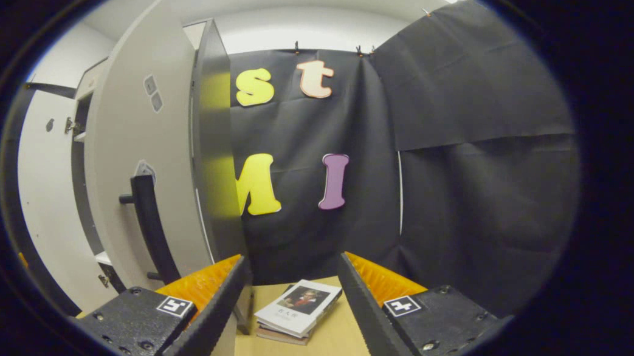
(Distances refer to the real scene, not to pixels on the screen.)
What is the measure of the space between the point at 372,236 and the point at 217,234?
2.742 feet

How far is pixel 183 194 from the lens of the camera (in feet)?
0.900

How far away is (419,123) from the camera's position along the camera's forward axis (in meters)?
0.777

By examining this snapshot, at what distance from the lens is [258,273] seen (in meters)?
0.880

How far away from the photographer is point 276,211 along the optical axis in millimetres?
892

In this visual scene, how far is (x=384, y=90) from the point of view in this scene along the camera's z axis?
941mm

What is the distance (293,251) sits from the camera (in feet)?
3.010

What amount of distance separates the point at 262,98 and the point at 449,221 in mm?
1090

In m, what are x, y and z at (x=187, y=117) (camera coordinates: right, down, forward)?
(-0.248, -0.138, 0.302)

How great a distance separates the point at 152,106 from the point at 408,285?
351mm

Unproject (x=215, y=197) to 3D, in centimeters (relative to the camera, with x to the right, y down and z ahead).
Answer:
(-22.7, 4.9, 39.4)

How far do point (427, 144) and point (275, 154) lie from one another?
27.88 inches

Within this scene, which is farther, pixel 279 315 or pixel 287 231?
pixel 287 231

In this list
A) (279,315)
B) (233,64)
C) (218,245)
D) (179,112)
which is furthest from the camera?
(233,64)

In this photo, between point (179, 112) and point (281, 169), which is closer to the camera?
point (179, 112)

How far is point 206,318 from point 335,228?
3.082ft

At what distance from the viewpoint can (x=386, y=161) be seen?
3.145 ft

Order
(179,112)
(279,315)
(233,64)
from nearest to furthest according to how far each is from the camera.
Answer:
(179,112), (279,315), (233,64)

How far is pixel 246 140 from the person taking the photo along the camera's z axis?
0.870 meters

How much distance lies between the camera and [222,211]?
43.6 cm

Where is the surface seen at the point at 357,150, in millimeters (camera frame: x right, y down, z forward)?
(205, -154, 963)

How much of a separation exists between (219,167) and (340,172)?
60.6 cm

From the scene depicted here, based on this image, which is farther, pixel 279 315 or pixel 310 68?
pixel 310 68
